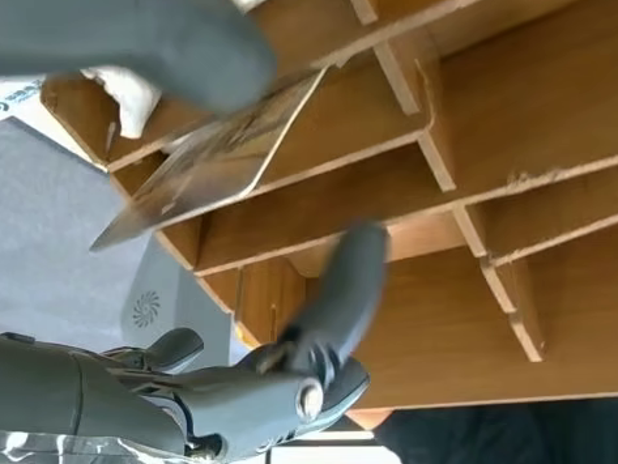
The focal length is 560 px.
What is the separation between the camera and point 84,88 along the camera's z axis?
181mm

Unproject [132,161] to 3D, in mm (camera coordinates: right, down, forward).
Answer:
(-58, -23, 179)

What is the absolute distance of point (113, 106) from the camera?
7.43 inches

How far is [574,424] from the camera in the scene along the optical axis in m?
0.611

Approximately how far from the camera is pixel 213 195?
115 mm

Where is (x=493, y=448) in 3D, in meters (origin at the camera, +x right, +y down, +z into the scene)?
(0.182, 0.217, 0.579)

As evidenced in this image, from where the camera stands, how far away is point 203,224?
0.709 ft

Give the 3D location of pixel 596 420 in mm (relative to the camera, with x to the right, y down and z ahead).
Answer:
(294, 195, 611)

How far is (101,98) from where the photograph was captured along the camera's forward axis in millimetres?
185

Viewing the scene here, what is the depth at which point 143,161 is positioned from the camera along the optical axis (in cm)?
19.3

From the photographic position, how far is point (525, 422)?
1.955 feet

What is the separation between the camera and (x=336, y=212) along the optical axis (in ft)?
0.599
